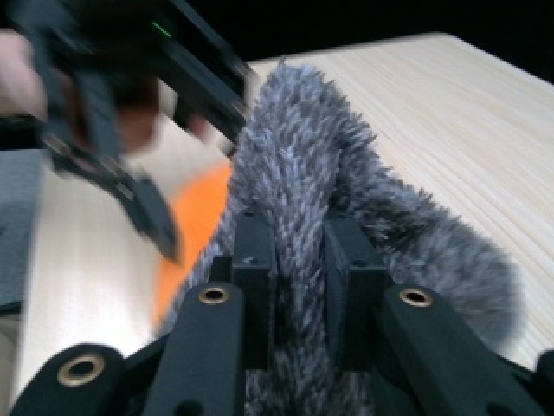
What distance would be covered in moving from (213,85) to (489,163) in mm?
301

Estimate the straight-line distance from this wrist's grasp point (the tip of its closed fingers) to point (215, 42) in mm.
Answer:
123

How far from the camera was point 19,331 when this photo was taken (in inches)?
12.68

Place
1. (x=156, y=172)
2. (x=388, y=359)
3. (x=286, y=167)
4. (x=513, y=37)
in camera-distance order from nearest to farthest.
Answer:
(x=388, y=359), (x=286, y=167), (x=156, y=172), (x=513, y=37)

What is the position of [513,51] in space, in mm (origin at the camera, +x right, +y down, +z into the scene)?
(822, -547, 1360)

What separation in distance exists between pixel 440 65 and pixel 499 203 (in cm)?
28.4

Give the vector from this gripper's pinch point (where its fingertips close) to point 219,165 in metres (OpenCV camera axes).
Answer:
(-0.059, -0.050, 0.253)

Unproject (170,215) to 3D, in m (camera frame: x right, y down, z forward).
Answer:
(-0.043, 0.003, 0.150)

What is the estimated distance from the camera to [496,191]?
1.120 feet

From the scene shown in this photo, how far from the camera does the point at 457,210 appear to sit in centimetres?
32.4

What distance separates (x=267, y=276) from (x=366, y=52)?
563 millimetres

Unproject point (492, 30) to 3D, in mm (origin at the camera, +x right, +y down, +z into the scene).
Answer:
(703, -581, 1270)

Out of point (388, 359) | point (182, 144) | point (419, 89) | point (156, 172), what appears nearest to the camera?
point (388, 359)

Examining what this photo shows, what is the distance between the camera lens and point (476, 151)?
0.385 m

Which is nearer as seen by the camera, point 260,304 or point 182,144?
point 260,304

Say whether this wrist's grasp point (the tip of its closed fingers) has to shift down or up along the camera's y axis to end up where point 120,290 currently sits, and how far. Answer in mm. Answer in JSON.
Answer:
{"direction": "down", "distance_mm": 50}

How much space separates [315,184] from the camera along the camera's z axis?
9.5 centimetres

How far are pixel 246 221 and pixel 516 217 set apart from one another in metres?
0.302

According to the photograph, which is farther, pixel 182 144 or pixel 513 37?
pixel 513 37

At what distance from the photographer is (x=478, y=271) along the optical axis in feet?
0.351

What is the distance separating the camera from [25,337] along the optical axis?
231mm

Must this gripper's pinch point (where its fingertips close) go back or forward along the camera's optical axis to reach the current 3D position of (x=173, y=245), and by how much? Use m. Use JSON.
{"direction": "forward", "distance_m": 0.035}

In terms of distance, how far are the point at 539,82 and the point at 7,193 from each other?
157.9 cm

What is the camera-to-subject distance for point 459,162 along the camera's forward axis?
37.2cm

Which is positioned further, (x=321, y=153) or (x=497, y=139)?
(x=497, y=139)

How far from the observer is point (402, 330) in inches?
2.51

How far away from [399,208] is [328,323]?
0.040 m
